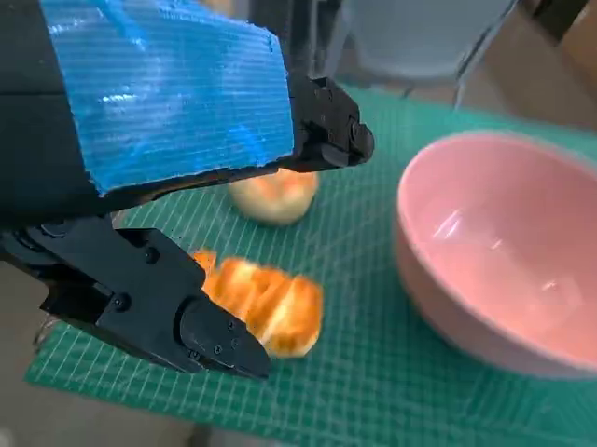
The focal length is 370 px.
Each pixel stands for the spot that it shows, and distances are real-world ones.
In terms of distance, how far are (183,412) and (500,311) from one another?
0.825 ft

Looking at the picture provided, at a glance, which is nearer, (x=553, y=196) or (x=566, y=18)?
(x=553, y=196)

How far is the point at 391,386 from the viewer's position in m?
0.257

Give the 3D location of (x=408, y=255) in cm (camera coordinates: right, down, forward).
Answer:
(7.0, 1.9, 23.0)

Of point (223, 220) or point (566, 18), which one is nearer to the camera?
point (223, 220)

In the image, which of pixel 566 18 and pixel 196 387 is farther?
pixel 566 18

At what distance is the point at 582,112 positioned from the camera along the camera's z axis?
1627 millimetres

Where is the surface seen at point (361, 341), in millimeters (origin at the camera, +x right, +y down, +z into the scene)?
(48, 87, 275)

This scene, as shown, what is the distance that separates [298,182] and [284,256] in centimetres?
6.4

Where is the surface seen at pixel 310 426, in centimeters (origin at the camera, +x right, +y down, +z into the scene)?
(0.8, 13.1, 23.7)

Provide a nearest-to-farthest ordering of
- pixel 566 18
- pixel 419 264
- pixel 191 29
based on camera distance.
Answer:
pixel 191 29 < pixel 419 264 < pixel 566 18

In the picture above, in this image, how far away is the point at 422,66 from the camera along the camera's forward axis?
3.142 ft

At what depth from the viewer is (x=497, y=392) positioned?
0.860ft

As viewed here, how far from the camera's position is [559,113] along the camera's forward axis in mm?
1600

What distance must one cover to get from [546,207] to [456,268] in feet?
0.302

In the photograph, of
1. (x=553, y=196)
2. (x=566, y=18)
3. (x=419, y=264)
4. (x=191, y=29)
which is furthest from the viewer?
(x=566, y=18)

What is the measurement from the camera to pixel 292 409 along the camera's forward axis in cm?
24.1

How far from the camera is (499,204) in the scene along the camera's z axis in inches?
12.78

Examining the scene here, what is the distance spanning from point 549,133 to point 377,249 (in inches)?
12.71

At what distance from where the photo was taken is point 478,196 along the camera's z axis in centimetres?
32.3

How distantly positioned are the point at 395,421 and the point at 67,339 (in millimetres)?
232

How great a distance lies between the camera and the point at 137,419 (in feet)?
0.751

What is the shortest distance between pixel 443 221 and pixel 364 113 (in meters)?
0.192
